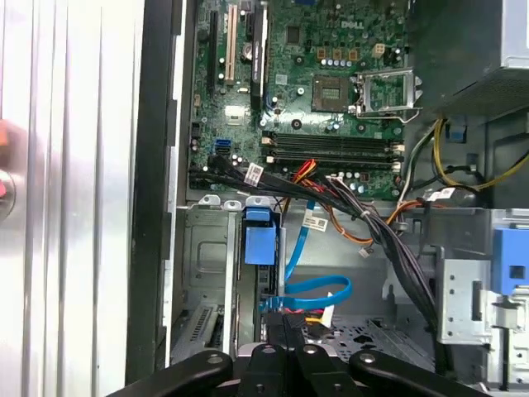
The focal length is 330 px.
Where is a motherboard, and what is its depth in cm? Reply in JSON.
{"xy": [302, 80], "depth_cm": 37.9}
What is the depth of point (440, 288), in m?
0.238
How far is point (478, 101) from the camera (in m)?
0.313
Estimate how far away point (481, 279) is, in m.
0.234
